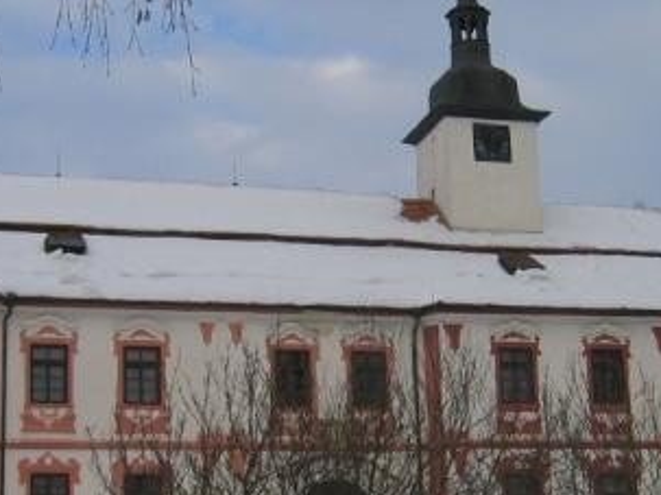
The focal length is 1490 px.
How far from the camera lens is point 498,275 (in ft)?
113

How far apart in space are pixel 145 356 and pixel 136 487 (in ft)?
47.8

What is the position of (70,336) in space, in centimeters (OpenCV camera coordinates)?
(-539, 187, 3118)

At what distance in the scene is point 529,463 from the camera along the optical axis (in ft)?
57.0

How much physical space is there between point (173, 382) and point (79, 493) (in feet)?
9.67

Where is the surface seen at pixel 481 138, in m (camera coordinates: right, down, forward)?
(3.88, -2.80, 38.44)

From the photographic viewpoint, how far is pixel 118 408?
101ft

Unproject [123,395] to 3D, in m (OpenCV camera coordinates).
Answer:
(-4.34, 3.12, 31.34)

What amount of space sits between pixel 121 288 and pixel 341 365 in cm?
502

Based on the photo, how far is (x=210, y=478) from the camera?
14.6 meters

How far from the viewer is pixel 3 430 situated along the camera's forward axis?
30.4 meters

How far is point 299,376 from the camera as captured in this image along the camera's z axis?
3138 centimetres

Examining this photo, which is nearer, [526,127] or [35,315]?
[35,315]

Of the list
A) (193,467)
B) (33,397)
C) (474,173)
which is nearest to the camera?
(193,467)

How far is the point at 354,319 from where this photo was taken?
107 feet

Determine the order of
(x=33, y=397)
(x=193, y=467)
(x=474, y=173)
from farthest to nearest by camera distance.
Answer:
1. (x=474, y=173)
2. (x=33, y=397)
3. (x=193, y=467)

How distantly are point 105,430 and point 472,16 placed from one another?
16124 millimetres

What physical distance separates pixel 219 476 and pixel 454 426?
13.1ft

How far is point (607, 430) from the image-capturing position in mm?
16791

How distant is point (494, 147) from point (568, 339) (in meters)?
7.02

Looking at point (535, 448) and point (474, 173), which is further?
point (474, 173)

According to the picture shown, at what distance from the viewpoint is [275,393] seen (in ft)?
52.1
